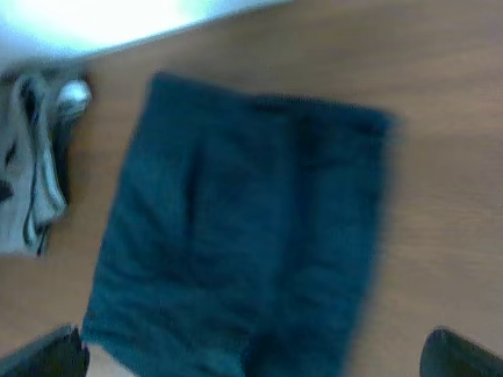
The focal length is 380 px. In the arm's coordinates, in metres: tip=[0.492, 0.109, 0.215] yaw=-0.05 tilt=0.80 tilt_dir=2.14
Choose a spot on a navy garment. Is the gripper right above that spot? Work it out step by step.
Navy garment: pixel (231, 277)
Spot straight below the gripper: (406, 305)
Gap right in the image ~ -0.144 m
Gap up in the image ~ 0.021 m
Image right, in the arm's axes = (cos(yaw), sin(yaw)) = (cos(-0.05), sin(-0.05)) = (0.999, -0.050)
Image up, in the arm's axes = (-sin(yaw), cos(yaw)) = (0.050, 0.999)
Move = gap right * image right + gap up * image up = -0.144 * (0.999, -0.050) + 0.021 * (0.050, 0.999) = (-0.143, 0.028) m
Target = tip + move = (0.492, 0.109) + (-0.143, 0.028) = (0.349, 0.137) m
Distance to move = sqrt((-0.143)**2 + 0.028**2) = 0.146 m
Lined up (within 0.02 m)? 0.146 >= 0.02, so no
